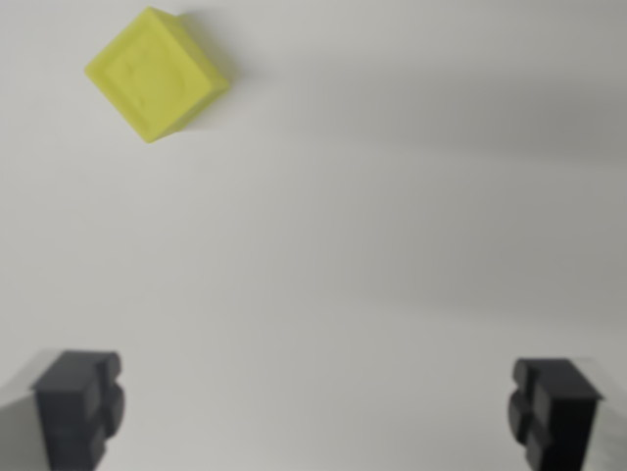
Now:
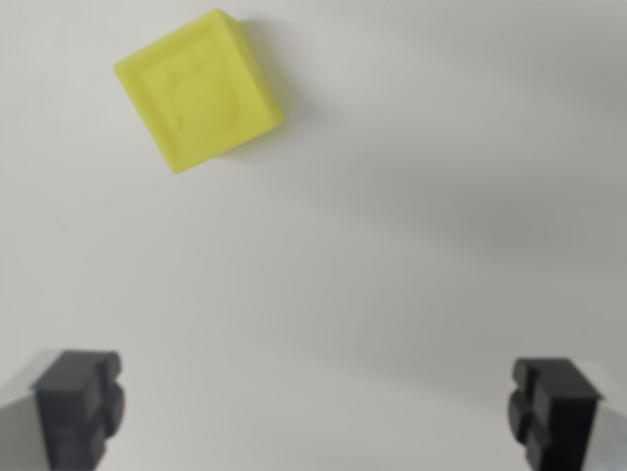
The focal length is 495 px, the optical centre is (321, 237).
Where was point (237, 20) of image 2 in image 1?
[174, 15]
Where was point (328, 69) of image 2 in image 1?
[256, 37]
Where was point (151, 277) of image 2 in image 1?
[158, 241]
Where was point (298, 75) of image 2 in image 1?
[233, 48]
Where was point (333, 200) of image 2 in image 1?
[286, 145]
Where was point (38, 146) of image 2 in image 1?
[48, 153]
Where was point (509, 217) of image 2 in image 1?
[434, 127]
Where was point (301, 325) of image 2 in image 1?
[286, 256]
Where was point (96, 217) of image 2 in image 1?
[104, 201]
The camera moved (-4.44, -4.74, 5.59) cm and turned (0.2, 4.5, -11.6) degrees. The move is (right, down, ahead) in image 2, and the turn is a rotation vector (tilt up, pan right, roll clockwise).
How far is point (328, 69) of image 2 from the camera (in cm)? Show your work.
In image 1: (256, 37)
Lens distortion: small
With the camera's turn undone = (256, 37) rotated by (-0.2, -4.5, 11.6) degrees = (258, 24)
Disparity in x = 258 − 328 = -70 px
Pixels from centre = 258 − 321 = -63 px
Depth = (focal length × move right − pixels from centre × move ahead) / disparity = (495 × (-4.44) − (-63) × 5.59) / (-70) = (-2197.8 − (-352.17)) / (-70) = -1845.63 / (-70) = 26.4 cm
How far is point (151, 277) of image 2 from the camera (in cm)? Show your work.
In image 1: (158, 241)
Lens distortion: small
With the camera's turn undone = (158, 241) rotated by (-0.2, -4.5, 11.6) degrees = (116, 205)
Disparity in y = 205 − 277 = -72 px
Pixels from centre = 205 − 237 = -32 px
Depth = (focal length × move down − pixels from centre × move ahead) / disparity = (495 × (-4.74) − (-32) × 5.59) / (-72) = (-2346.3 − (-178.88)) / (-72) = -2167.42 / (-72) = 30.1 cm
